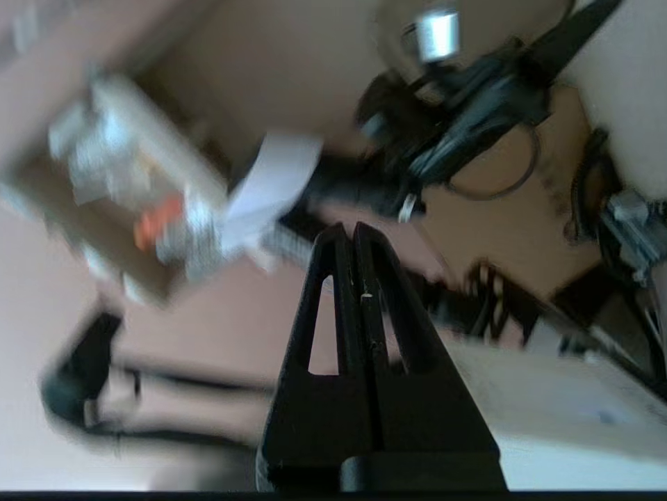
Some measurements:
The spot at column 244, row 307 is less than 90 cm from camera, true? nope
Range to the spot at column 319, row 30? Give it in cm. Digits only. 105.6
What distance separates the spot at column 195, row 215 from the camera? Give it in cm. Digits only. 108.3
